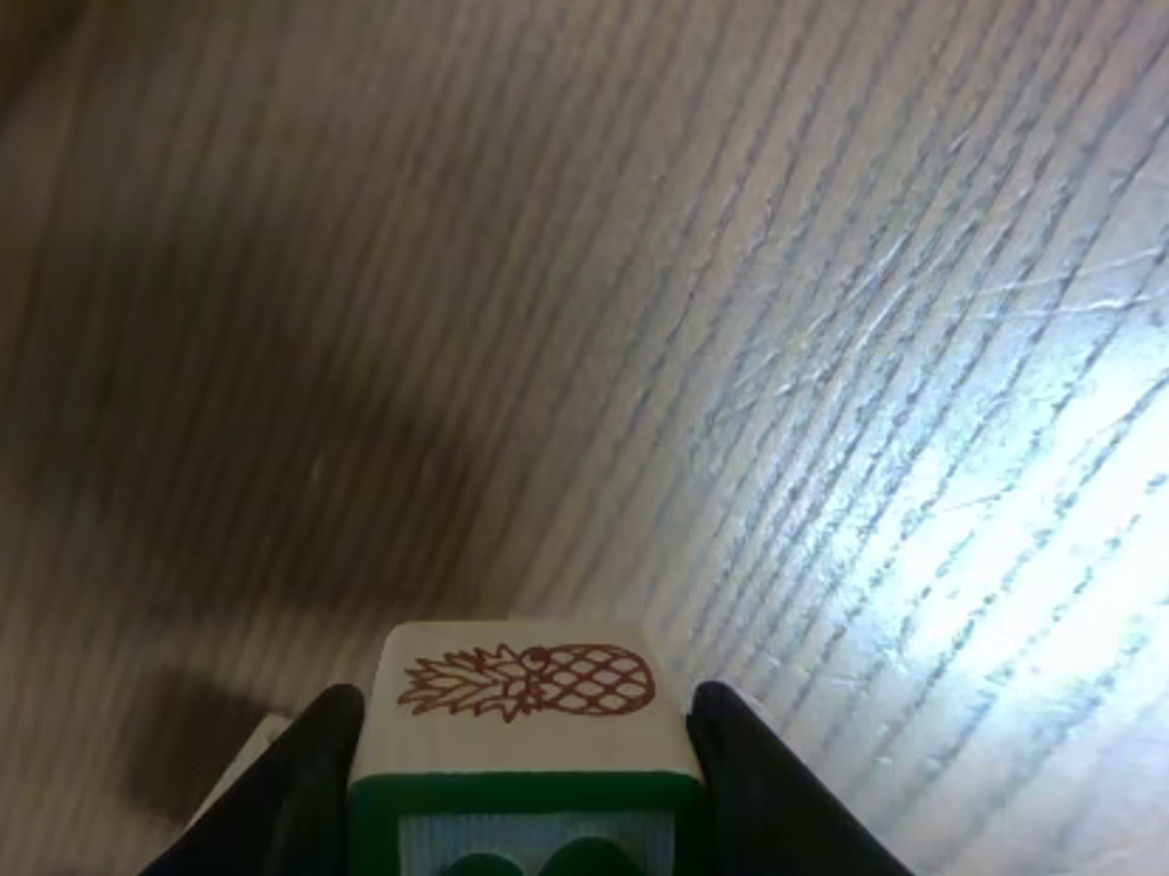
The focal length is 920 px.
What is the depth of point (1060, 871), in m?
0.141
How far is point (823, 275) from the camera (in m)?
0.127
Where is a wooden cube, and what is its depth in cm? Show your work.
Location: (529, 798)
Endpoints: (354, 771), (698, 771)
Size in pixels = 698 - 354 = 344 px
Physical size ≈ 2.8 cm
Distance = focal length * physical size / size in pixels = 920 * 2.8 / 344 = 7.5 cm
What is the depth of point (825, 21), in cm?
12.0
